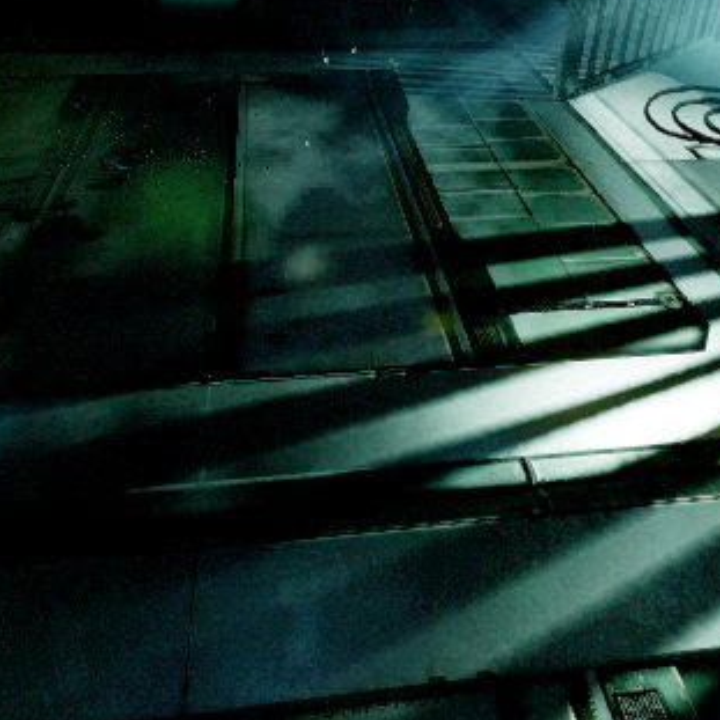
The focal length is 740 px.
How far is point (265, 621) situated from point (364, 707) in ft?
0.87

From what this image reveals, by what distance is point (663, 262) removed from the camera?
2618 millimetres

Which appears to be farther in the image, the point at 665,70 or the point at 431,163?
the point at 665,70

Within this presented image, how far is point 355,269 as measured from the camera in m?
2.54

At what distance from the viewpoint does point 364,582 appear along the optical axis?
1616 mm

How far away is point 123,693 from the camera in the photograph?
4.72 feet

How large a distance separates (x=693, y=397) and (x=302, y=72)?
2998mm

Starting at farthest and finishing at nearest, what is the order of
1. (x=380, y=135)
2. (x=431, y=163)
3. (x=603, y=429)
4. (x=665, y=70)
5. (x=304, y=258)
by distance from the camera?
(x=665, y=70) → (x=380, y=135) → (x=431, y=163) → (x=304, y=258) → (x=603, y=429)

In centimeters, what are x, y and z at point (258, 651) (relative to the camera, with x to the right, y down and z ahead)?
(-19, 56, 150)

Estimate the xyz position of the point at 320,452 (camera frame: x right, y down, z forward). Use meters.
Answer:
(-0.10, 0.23, 1.90)

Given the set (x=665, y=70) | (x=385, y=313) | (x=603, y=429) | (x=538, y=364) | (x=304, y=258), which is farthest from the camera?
(x=665, y=70)

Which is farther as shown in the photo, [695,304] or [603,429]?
[695,304]

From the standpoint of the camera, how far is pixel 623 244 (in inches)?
107

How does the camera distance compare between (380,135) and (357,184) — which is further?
(380,135)

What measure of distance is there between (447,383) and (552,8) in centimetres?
456

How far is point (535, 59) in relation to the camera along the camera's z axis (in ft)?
14.7

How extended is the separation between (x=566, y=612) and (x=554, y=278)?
4.19 ft

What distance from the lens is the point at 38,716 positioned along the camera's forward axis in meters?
1.41

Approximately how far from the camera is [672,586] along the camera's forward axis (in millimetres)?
1609

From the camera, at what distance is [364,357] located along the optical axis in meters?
2.17

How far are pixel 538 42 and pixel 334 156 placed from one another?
231 centimetres

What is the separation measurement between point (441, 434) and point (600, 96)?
2840 mm

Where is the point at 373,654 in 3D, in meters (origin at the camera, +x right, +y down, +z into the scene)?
(0.03, 0.56, 1.50)
